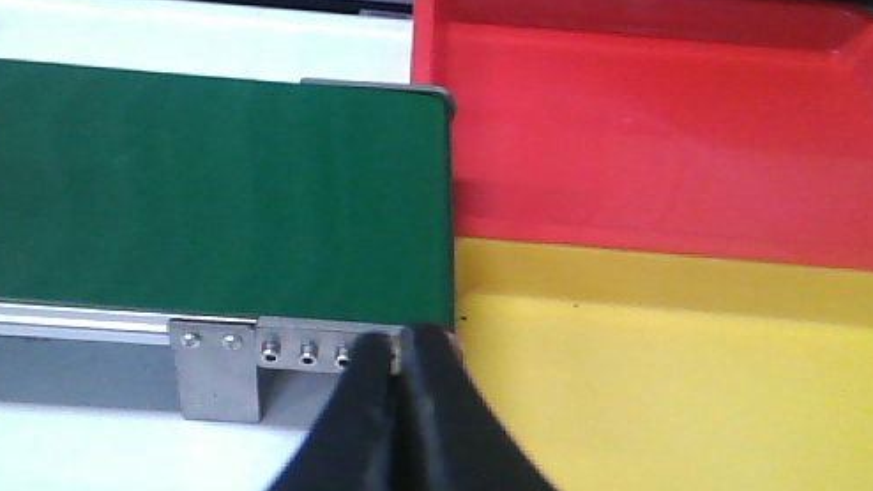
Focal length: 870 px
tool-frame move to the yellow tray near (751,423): 15.4 cm to the right, 17.7 cm down, 22.9 cm forward
